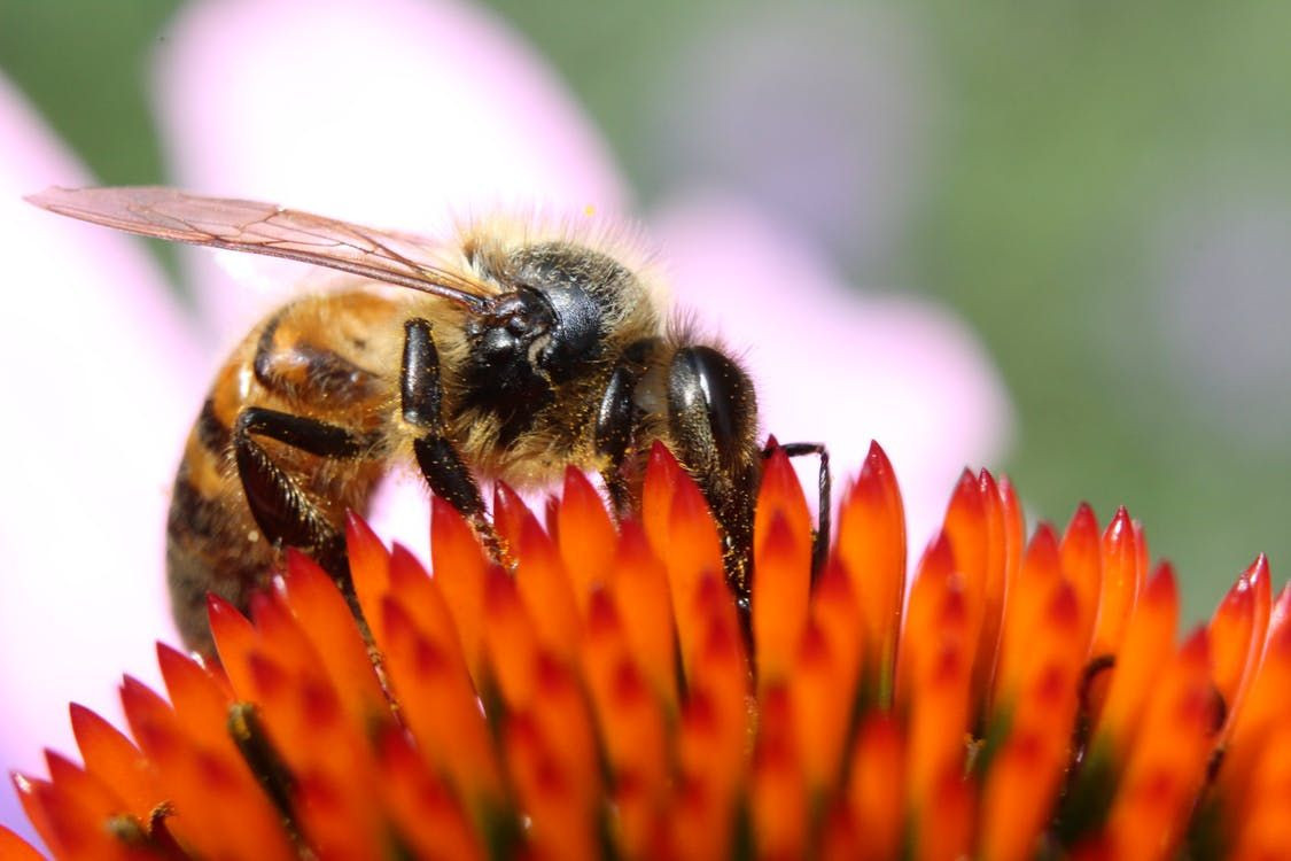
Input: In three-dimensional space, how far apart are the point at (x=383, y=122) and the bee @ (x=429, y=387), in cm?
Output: 2.2 centimetres.
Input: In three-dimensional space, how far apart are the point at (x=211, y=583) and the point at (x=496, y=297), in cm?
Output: 0.7 centimetres.
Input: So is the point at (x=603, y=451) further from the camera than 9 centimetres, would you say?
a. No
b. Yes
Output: a.
